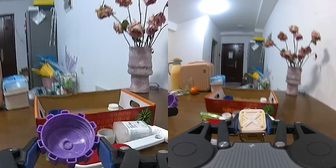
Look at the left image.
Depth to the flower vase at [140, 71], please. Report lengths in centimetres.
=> 86.0 cm
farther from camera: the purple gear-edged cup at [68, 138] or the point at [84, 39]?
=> The point at [84, 39]
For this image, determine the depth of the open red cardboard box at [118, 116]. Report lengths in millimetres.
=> 441 mm
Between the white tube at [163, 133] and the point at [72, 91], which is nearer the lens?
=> The white tube at [163, 133]
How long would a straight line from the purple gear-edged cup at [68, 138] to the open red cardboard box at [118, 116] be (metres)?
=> 0.317 m
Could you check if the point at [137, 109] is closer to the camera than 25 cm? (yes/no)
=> No
